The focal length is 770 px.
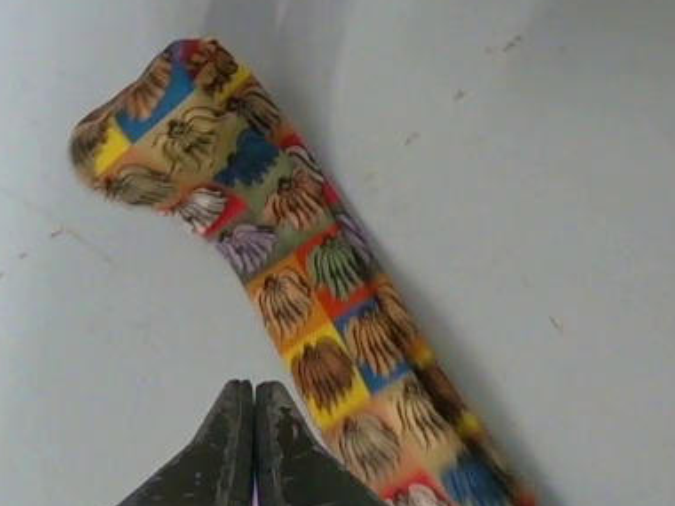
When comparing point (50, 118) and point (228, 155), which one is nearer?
point (228, 155)

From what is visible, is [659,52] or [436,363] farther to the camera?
[436,363]

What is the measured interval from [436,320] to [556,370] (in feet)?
0.102

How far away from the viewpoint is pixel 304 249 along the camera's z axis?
20.2 cm

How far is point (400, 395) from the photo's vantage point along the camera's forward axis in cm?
19.1

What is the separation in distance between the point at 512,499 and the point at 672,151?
0.287 ft

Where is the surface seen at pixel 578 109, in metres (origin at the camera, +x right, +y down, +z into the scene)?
(0.052, -0.031, 0.177)

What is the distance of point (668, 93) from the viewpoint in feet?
0.555

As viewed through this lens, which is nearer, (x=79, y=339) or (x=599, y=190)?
(x=599, y=190)

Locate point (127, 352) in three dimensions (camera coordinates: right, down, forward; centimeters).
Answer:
(-6.9, 3.3, 24.4)

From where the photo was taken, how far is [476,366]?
0.194 meters

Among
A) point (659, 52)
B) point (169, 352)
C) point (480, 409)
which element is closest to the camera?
point (659, 52)

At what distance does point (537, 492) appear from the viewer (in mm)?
191

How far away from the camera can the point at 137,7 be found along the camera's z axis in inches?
8.83

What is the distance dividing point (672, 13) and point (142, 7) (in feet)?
0.456

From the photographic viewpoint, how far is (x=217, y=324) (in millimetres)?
227

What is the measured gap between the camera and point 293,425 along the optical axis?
0.114 meters

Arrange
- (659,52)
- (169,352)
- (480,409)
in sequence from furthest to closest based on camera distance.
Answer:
(169,352), (480,409), (659,52)

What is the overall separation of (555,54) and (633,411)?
82mm

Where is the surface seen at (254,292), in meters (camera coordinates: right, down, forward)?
(-0.023, 0.011, 0.210)

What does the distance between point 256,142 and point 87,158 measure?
0.134 feet

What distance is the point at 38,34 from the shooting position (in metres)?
0.243
